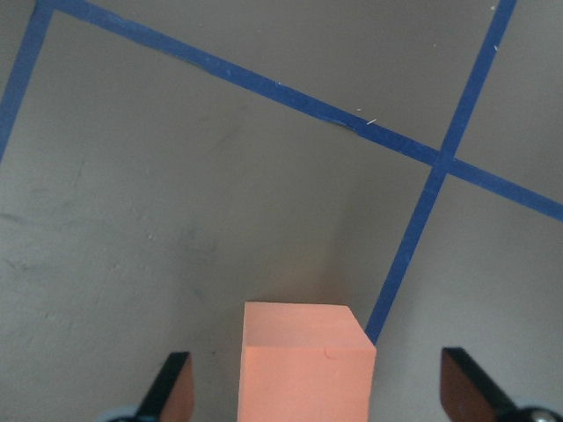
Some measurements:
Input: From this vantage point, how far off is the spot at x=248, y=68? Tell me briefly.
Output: Estimated at 0.23 meters.
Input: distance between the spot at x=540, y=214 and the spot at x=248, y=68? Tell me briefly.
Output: Straight line: 0.20 meters.
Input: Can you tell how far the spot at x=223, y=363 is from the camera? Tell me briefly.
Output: Depth: 0.25 meters.
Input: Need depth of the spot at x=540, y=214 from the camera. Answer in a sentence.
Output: The spot at x=540, y=214 sits about 0.25 meters away.
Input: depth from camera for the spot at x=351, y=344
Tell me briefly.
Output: Somewhere near 0.20 meters.
